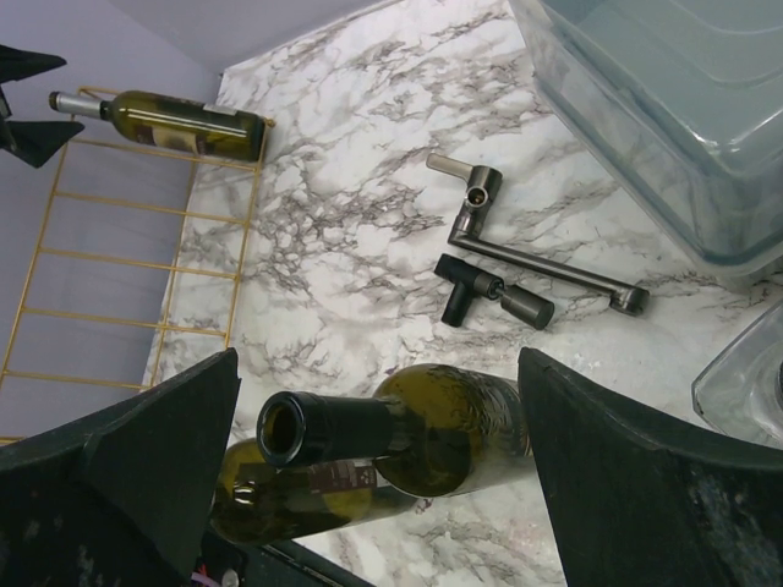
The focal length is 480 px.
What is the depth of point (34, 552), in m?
0.066
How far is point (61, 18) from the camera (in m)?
0.730
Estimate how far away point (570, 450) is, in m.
0.103
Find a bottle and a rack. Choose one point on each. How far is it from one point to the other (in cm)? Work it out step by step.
Bottle: at (151, 119), depth ≈ 67.7 cm
Rack: at (162, 327), depth ≈ 79.9 cm
Difference in the image plane ≈ 30.7 cm
Depth difference = 79.9 - 67.7 = 12.2 cm
Total distance = √(difference in the image plane² + depth difference²) = √(30.7² + 12.2²) = 33.0 cm
